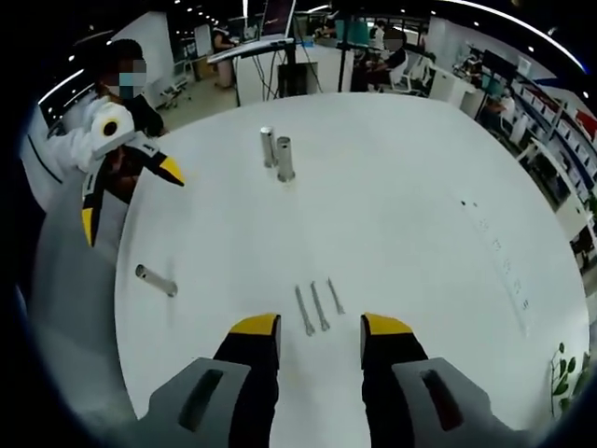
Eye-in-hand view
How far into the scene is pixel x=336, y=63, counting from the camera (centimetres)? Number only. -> 141.4
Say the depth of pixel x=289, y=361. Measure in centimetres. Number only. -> 15.6
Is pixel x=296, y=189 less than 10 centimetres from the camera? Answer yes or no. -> No
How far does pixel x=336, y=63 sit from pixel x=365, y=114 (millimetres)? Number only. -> 1669
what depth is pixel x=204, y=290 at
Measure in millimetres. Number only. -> 191
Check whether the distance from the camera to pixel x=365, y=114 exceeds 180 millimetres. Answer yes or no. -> Yes
